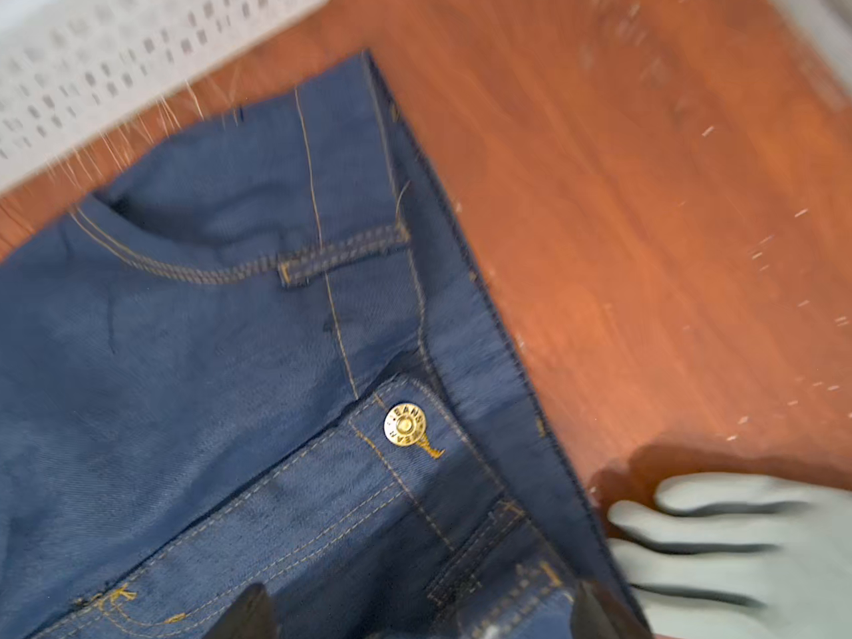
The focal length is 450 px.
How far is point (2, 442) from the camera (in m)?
0.214
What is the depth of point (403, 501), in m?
0.221
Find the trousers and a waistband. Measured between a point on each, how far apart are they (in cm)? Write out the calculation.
Trousers: pixel (224, 396), depth ≈ 21.2 cm
Waistband: pixel (264, 190), depth ≈ 24.3 cm
Difference in the image plane ≈ 10.2 cm
Depth difference = 24.3 − 21.2 = 3.1 cm
Total distance = √(difference in the image plane² + depth difference²) = √(10.2² + 3.1²) = 10.7 cm
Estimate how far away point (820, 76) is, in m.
0.211
